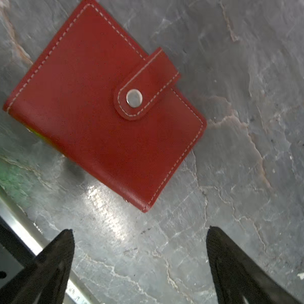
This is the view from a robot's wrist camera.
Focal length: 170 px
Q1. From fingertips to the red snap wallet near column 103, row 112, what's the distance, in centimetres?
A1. 7.5 centimetres from the fingertips.

